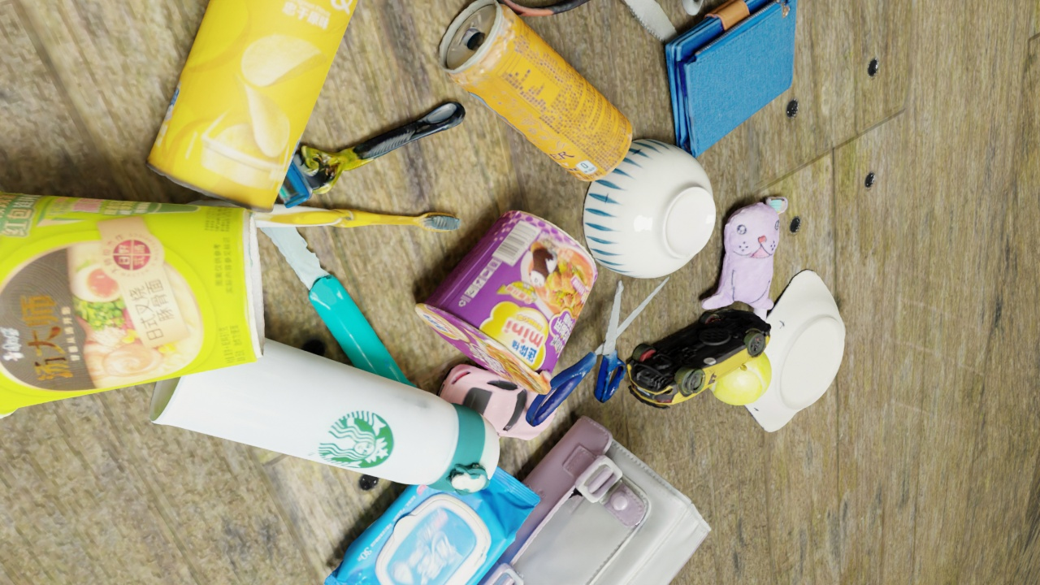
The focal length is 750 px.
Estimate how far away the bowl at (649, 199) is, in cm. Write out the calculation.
Edges: (648, 139), (648, 278)
Actual span across the line of sight ≈ 11.4 cm
Apparent span = 278 − 139 = 139 px
Distance from the camera = focal length × actual span / apparent span = 750 × 11.4 / 139 = 61.5 cm
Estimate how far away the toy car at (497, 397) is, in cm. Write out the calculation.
Edges: (444, 379), (546, 428)
Actual span across the line of sight ≈ 9.2 cm
Apparent span = √((546 − 444)² + (428 − 379)²) = 113 px
Distance from the camera = focal length × actual span / apparent span = 750 × 9.2 / 113 = 61.1 cm
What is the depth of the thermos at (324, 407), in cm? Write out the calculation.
Edges: (161, 383), (498, 465)
Actual span across the line of sight ≈ 22.6 cm
Apparent span = √((498 − 161)² + (465 − 383)²) = 347 px
Distance from the camera = focal length × actual span / apparent span = 750 × 22.6 / 347 = 48.8 cm
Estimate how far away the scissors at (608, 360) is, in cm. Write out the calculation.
Edges: (668, 277), (527, 422)
Actual span across the line of sight ≈ 16.7 cm
Apparent span = √((668 − 527)² + (422 − 277)²) = 202 px
Distance from the camera = focal length × actual span / apparent span = 750 × 16.7 / 202 = 62.0 cm
